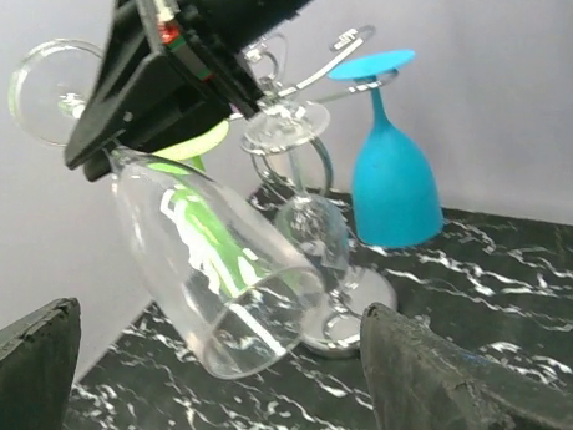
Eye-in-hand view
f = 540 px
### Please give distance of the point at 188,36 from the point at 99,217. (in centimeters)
Approximately 57.2 centimeters.

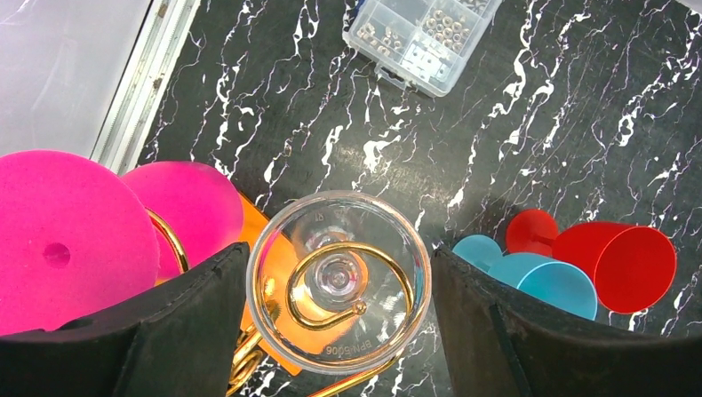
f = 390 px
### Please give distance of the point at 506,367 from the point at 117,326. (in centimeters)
Approximately 7.8 centimeters.

